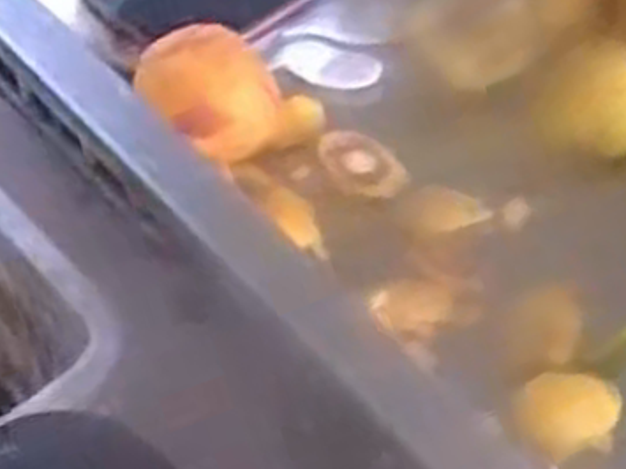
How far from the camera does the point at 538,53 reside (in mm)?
577

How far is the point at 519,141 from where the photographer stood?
0.56 metres

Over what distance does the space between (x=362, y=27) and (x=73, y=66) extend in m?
0.14

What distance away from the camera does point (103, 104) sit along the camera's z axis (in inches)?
20.68

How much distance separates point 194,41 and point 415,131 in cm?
10.7

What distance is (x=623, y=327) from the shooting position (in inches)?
19.40

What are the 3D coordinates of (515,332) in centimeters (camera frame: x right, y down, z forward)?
(7.6, 3.7, 49.5)

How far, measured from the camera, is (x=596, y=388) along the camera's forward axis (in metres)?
0.47

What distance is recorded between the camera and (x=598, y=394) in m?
0.47

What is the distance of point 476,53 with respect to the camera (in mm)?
588

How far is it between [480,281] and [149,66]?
162 mm

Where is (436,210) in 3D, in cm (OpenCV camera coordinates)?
(5.0, -1.0, 53.7)

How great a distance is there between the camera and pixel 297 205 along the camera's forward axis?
537mm

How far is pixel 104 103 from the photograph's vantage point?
20.74 inches

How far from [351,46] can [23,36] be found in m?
0.15

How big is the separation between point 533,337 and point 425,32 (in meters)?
0.17

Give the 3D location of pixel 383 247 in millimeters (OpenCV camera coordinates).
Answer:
(28, 5, 528)
